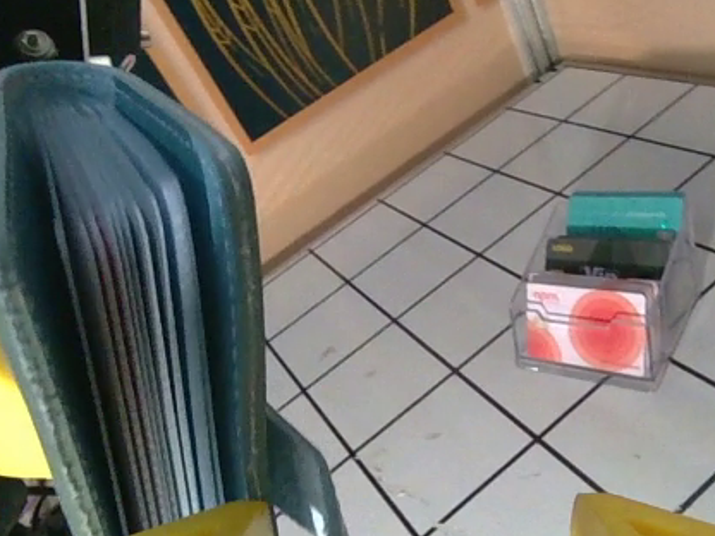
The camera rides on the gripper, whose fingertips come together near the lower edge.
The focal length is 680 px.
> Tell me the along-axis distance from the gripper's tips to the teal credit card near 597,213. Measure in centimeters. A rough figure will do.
Along the tool axis, the teal credit card near 597,213 sits beyond the tool tip by 39 cm.
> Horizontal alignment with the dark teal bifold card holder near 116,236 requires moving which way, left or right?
The dark teal bifold card holder near 116,236 lies to the gripper's left.
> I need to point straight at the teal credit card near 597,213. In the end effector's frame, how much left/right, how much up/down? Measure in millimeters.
The in-plane displacement from the gripper axis to the teal credit card near 597,213 amounts to 137 mm to the right and 103 mm down.
